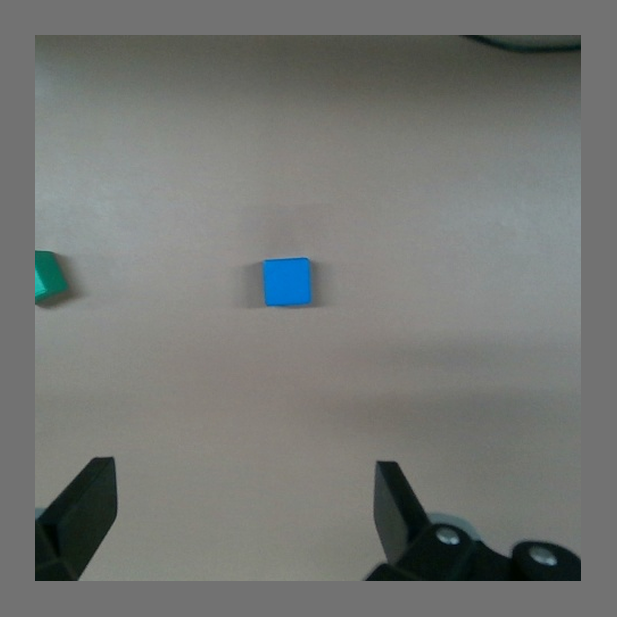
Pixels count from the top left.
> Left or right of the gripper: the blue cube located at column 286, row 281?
right
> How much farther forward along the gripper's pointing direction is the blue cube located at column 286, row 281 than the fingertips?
12 inches
